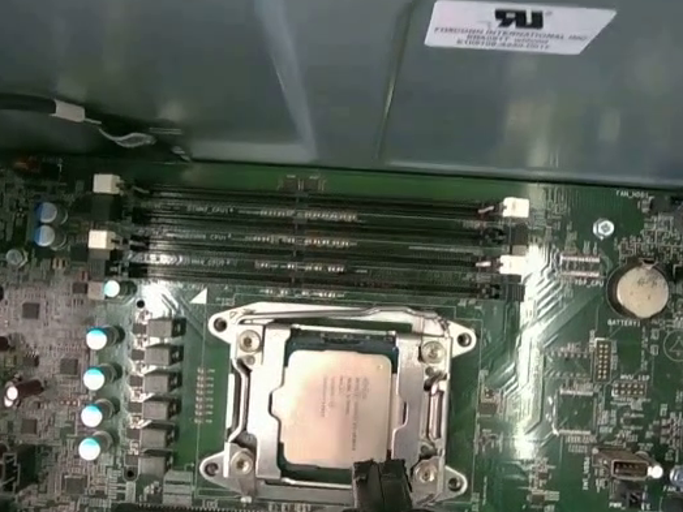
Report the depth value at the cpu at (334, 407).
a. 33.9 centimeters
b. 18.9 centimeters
b.
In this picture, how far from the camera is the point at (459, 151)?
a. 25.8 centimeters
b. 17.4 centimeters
b.
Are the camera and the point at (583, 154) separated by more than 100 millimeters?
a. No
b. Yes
b.
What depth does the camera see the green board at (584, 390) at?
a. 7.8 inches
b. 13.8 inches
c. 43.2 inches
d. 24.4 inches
a.
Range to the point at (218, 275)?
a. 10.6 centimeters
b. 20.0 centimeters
b.
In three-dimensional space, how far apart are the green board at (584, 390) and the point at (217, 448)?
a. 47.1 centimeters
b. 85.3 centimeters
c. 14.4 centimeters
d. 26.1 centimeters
c.
